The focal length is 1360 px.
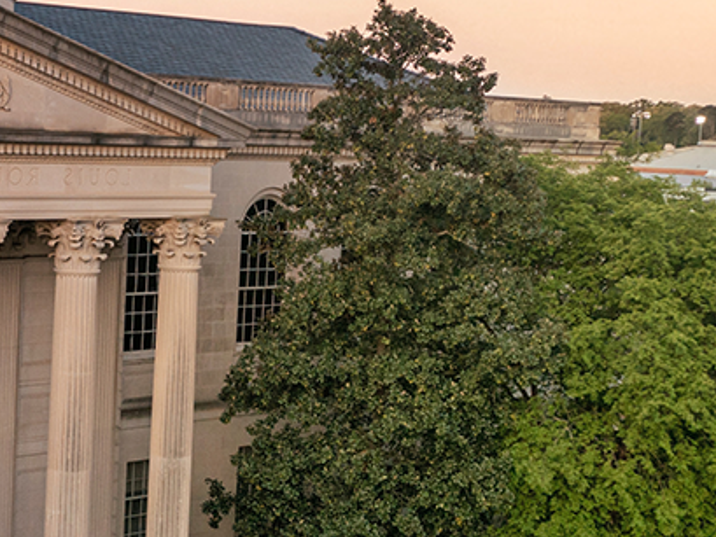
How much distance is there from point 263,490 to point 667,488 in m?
7.61

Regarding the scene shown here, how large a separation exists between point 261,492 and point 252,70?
13.2m

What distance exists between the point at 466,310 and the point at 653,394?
144 inches

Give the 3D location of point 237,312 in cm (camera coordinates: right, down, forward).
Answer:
(-279, 101, 3146)

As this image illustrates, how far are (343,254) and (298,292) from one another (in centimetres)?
126

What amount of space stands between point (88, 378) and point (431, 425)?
6.44 meters

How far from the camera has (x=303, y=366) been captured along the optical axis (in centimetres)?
2674

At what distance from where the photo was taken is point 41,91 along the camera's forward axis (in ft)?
74.5

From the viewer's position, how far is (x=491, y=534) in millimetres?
27811

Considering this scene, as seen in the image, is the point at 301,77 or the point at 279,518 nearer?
the point at 279,518

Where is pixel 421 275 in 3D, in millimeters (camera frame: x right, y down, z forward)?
(1155, 114, 26959)

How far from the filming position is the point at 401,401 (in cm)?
2642

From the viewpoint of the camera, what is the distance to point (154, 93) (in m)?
24.3

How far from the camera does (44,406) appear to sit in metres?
27.5

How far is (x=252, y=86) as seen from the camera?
29.9m

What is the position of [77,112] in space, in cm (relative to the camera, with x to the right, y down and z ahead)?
(-489, -272, 2339)

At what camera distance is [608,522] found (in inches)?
1095

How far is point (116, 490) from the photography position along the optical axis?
1161 inches

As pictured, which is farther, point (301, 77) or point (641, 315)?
point (301, 77)

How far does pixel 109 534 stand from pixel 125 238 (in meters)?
6.43
